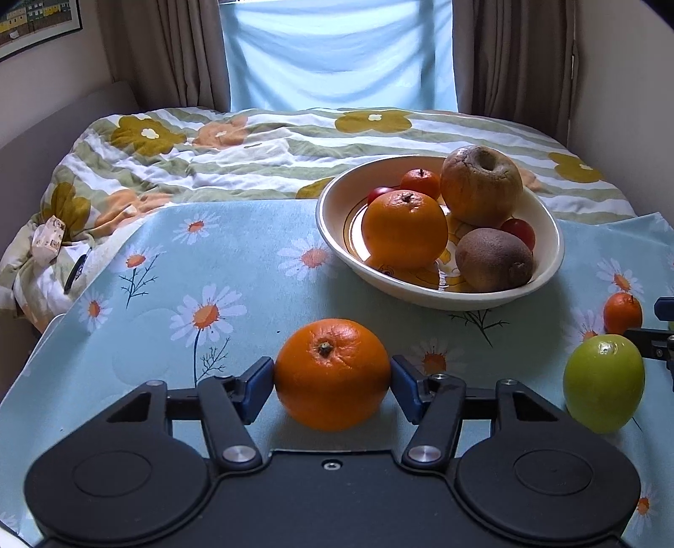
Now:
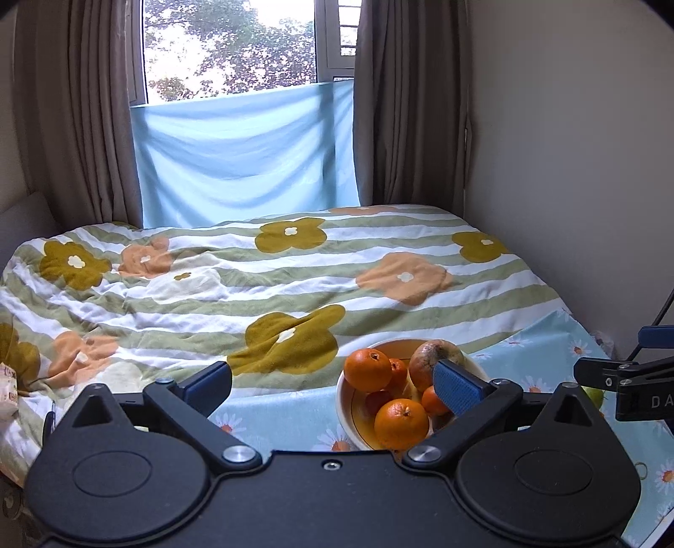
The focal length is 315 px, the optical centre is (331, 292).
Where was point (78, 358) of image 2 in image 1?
[126, 210]
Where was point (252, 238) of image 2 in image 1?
[332, 120]
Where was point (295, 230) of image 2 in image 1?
[379, 117]
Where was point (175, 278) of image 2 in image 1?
[244, 147]
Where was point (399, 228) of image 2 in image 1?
[492, 133]
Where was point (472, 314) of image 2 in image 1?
hidden
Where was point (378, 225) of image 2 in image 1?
[469, 126]
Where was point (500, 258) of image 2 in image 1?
[597, 183]
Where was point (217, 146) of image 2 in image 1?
[310, 40]
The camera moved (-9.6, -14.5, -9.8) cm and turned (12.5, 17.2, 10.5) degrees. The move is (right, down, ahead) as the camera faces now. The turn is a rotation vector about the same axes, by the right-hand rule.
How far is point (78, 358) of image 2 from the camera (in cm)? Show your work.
Same point in image 1: (126, 210)
Lens distortion: too large to triangulate
Estimated depth ≈ 64.5 cm
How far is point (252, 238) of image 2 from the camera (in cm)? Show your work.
Same point in image 1: (332, 120)
Lens distortion: too large to triangulate
Estimated depth ≈ 112.6 cm
